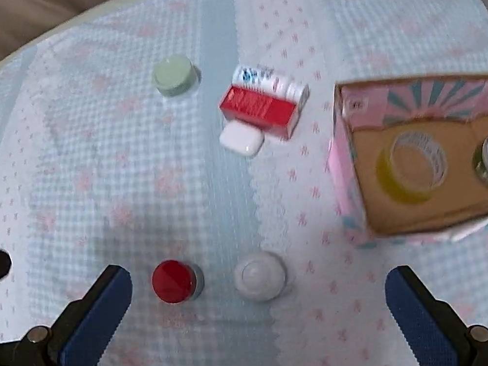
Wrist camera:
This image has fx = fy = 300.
Q1. Is the x-value of the white lid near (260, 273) larger than that of the green cap near (173, 75) in the image?
A1. Yes

Q2. Which side of the photo, bottom or top, should a crop start from so that the white lid disappears before the green cap near (173, 75)?
A2. Bottom

Q3. If this shot were printed on clear film and looked at from the front, would the green cap near (173, 75) appear on the left or right of the white lid?
A3. Left

Q4. Measuring distance in pixels from the image's bottom edge, which of the white lid or the green cap near (173, 75) is farther?
A4. The green cap

